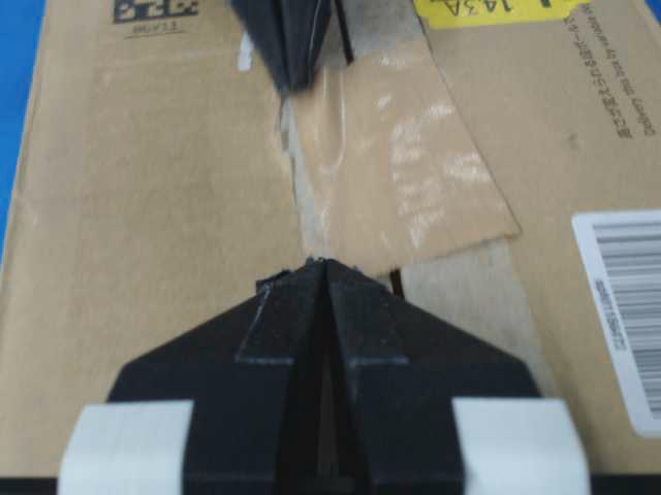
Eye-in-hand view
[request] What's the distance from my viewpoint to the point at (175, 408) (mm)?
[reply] About 85 millimetres.
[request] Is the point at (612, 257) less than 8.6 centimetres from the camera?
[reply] no
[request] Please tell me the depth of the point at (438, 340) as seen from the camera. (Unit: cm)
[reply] Estimated at 10.6 centimetres.
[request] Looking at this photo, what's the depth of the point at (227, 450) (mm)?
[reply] Its depth is about 80 millimetres.
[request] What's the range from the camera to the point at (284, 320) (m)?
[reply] The camera is 0.117 metres from the point at (284, 320).
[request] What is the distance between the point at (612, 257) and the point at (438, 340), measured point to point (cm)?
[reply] About 9.1 centimetres.
